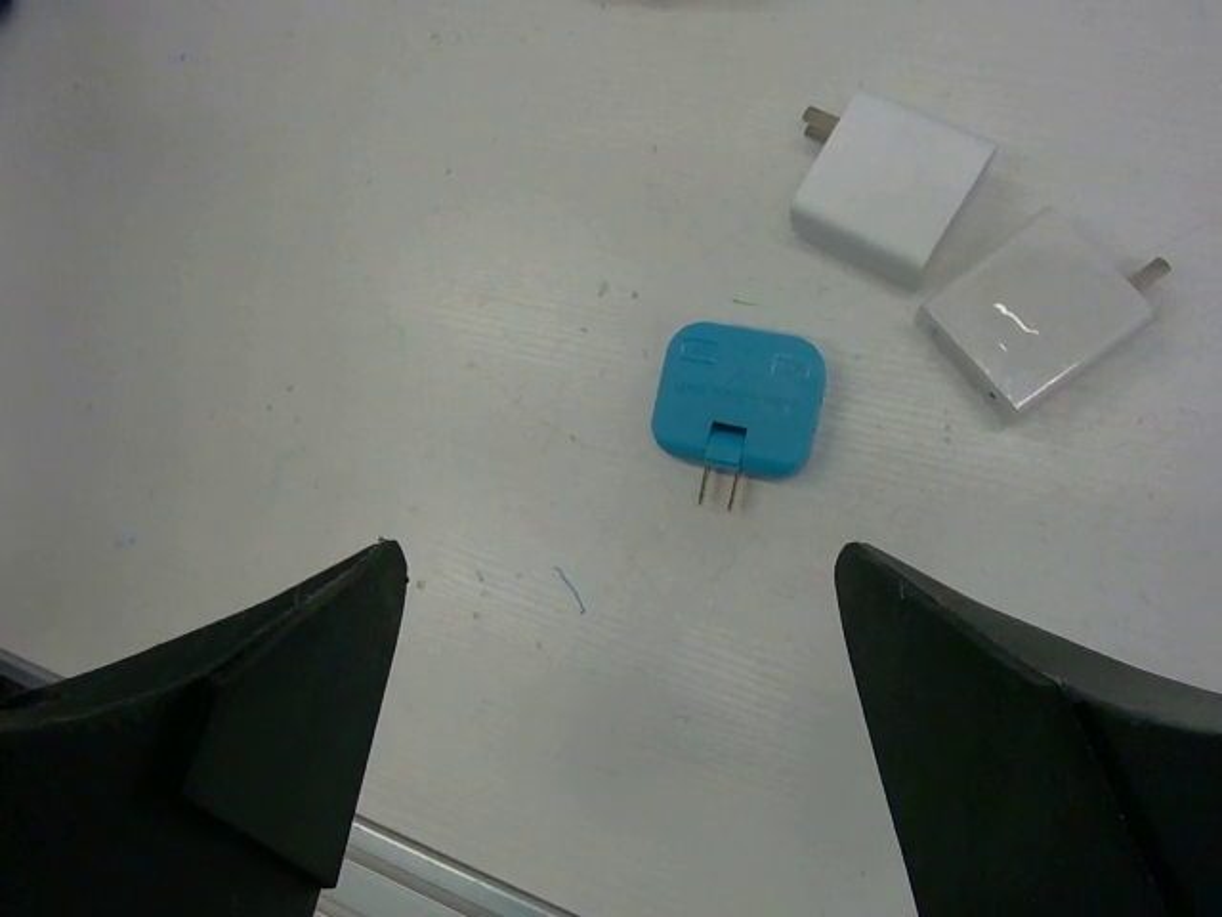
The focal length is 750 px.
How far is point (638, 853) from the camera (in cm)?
31.7
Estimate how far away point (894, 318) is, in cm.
30.1
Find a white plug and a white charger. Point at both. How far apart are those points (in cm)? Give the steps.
White plug: pixel (892, 176), depth ≈ 27.4 cm
White charger: pixel (1045, 304), depth ≈ 26.0 cm
Difference in the image plane ≈ 7.0 cm
Depth difference = 27.4 - 26.0 = 1.4 cm
Total distance = √(difference in the image plane² + depth difference²) = √(7.0² + 1.4²) = 7.1 cm
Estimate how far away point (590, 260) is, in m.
0.34
